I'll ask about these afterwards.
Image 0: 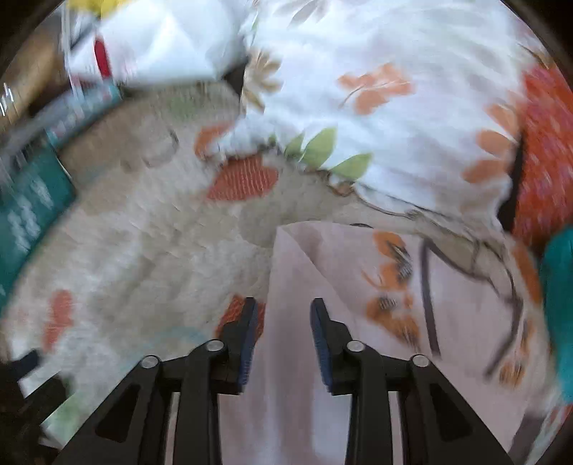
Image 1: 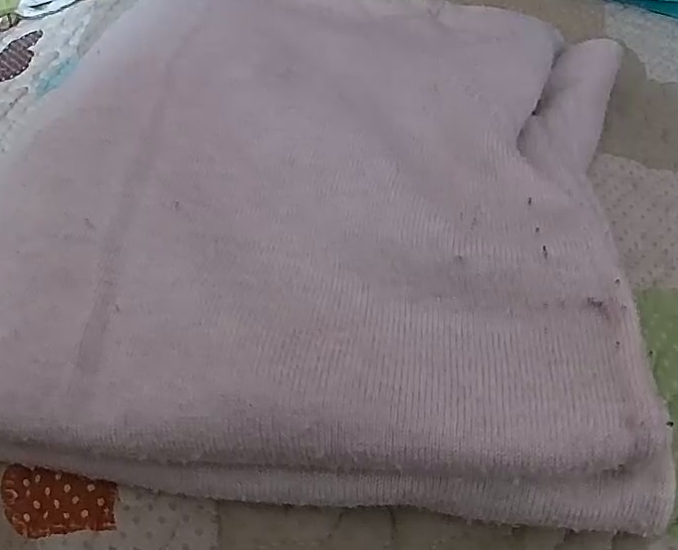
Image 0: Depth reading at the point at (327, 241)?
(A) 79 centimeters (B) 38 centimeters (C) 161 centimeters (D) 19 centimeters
(D)
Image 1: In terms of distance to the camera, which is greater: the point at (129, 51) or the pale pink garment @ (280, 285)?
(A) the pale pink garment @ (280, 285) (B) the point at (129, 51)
(B)
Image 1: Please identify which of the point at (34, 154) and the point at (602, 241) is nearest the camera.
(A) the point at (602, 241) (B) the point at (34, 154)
(A)
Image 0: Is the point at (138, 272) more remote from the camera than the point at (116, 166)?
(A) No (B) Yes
(A)
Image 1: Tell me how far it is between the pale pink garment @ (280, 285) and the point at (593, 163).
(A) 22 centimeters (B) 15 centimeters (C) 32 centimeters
(B)
